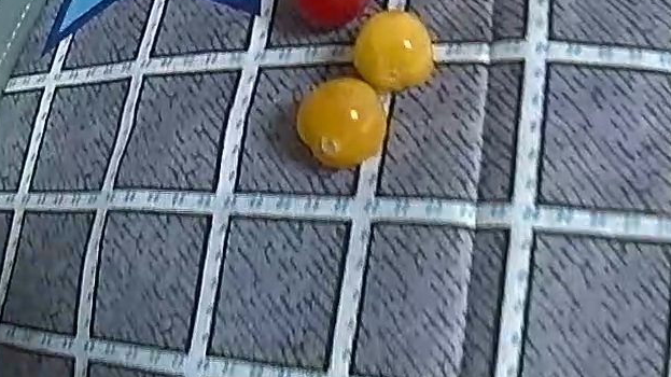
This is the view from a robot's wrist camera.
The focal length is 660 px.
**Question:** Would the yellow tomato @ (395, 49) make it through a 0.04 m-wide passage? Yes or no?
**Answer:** yes

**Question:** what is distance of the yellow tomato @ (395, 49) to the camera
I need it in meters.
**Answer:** 0.151 m

